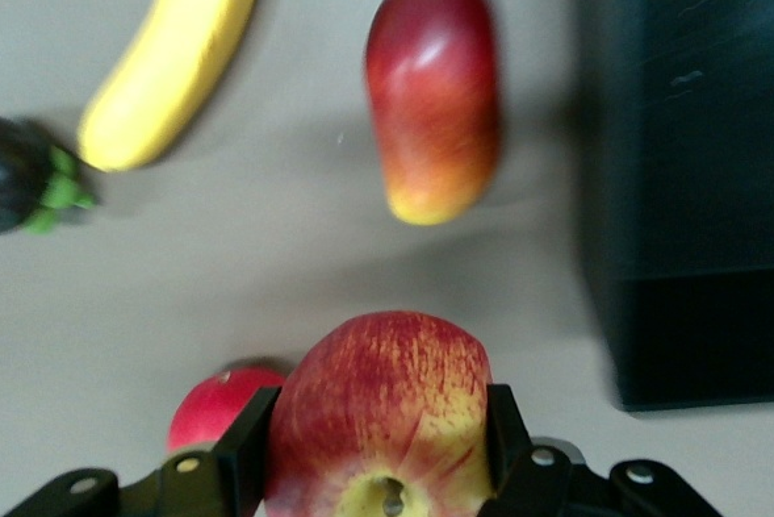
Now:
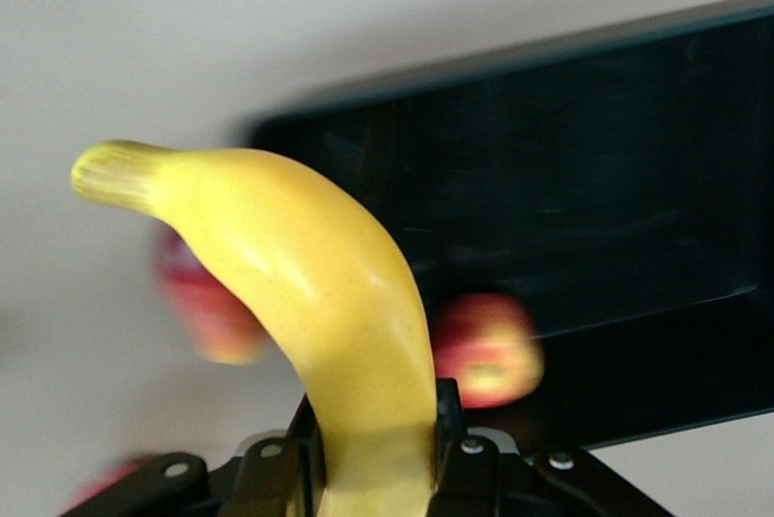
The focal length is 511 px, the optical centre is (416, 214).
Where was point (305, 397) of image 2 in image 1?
on the gripper
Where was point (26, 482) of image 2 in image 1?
[129, 374]
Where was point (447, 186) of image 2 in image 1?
[751, 20]
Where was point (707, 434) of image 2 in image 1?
out of view
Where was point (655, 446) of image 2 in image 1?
out of view
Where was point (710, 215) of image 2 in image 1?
out of view
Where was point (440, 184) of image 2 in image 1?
[743, 17]
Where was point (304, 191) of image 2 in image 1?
out of view
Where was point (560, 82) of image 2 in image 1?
out of view
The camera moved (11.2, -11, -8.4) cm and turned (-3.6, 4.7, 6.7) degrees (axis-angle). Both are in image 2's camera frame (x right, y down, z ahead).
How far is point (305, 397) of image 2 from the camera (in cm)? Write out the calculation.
In image 1: it moves with the camera, so can't triangulate
Estimated depth ≈ 14.7 cm
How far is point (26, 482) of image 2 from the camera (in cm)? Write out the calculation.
In image 1: (129, 374)
Lens distortion: small
Corrected for the turn = (129, 374) rotated by (3.6, -4.7, -6.7) degrees = (98, 382)
Shift in y = 382 − 482 = -100 px
Pixels from centre = 382 − 214 = 168 px
Depth = (focal length × move down − pixels from centre × move ahead) / shift = (511 × (-11) − 168 × (-8.4)) / (-100) = (-5621 − (-1411.2)) / (-100) = -4209.8 / (-100) = 42.1 cm
